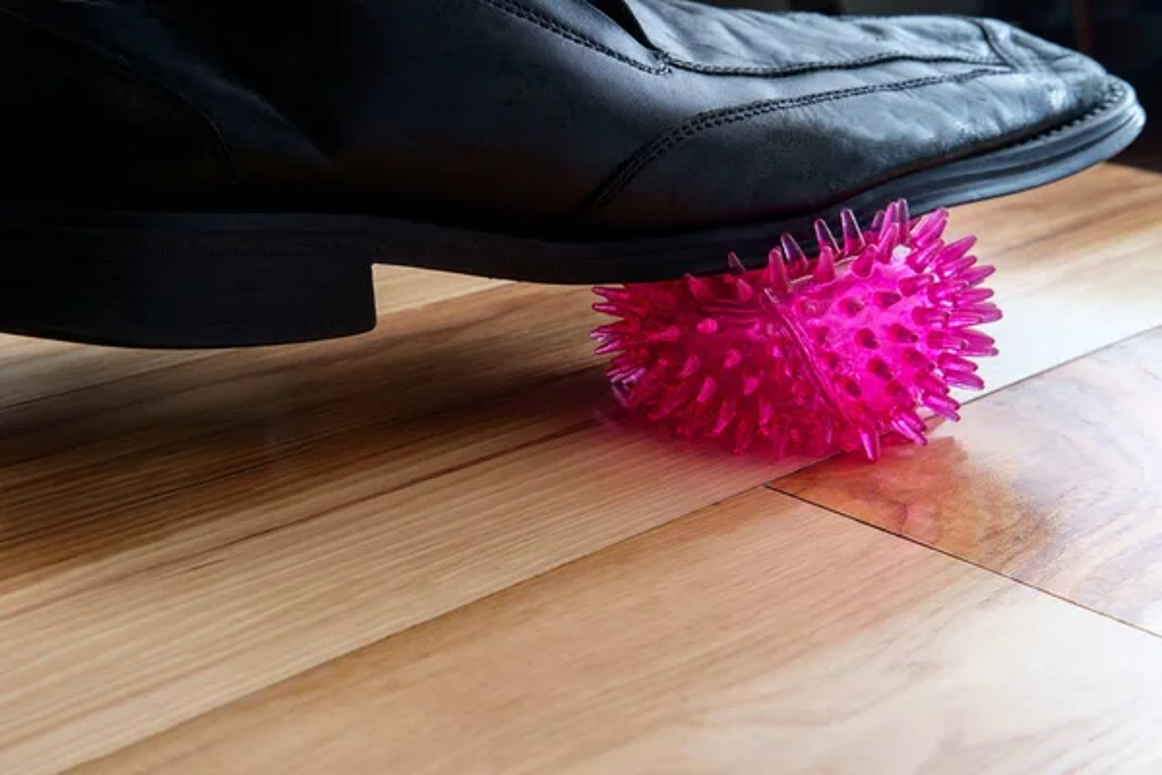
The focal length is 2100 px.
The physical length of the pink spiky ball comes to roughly 9.2cm.
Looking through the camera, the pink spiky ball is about 48.6cm away.
